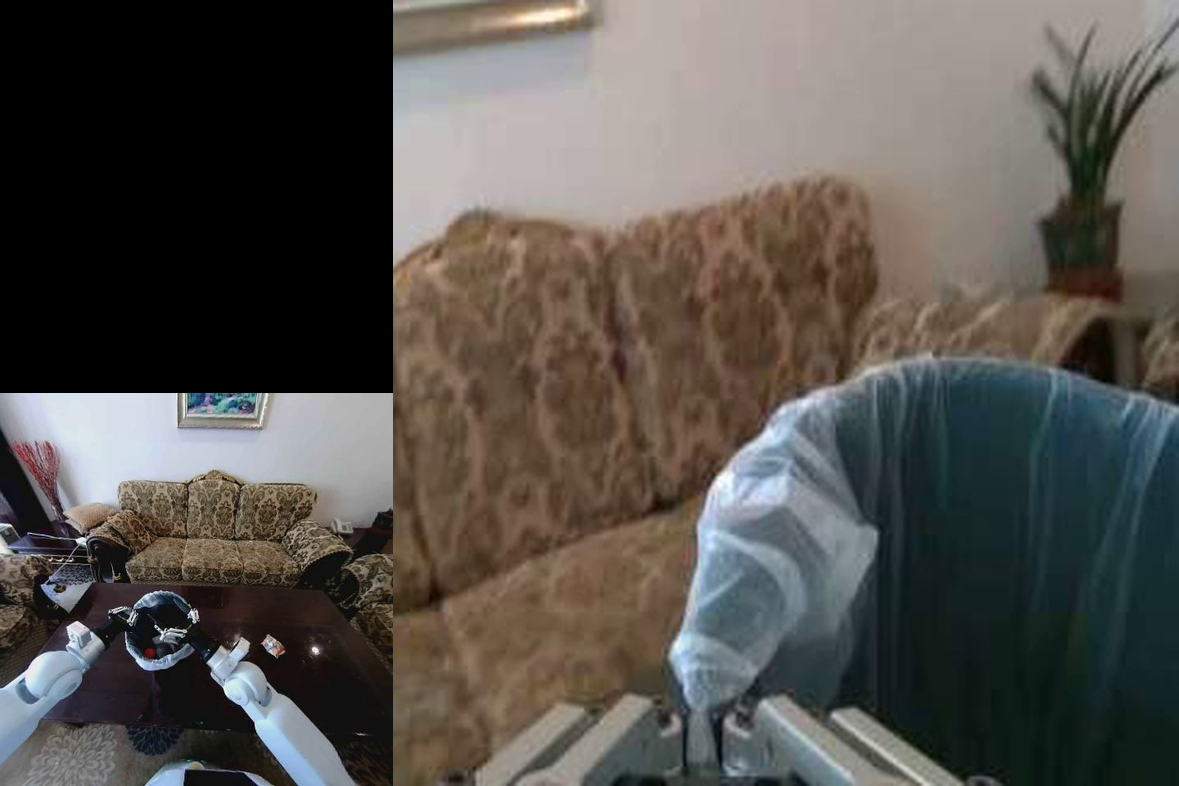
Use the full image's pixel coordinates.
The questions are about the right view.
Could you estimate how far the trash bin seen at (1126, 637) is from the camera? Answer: Approx. 31.0 centimeters.
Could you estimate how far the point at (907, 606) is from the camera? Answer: Approx. 31.8 centimeters.
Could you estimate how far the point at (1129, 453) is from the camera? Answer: Approx. 31.4 centimeters.
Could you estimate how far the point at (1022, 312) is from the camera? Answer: Approx. 176.5 centimeters.
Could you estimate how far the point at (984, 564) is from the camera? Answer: Approx. 32.4 centimeters.
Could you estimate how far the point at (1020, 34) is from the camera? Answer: Approx. 290.5 centimeters.
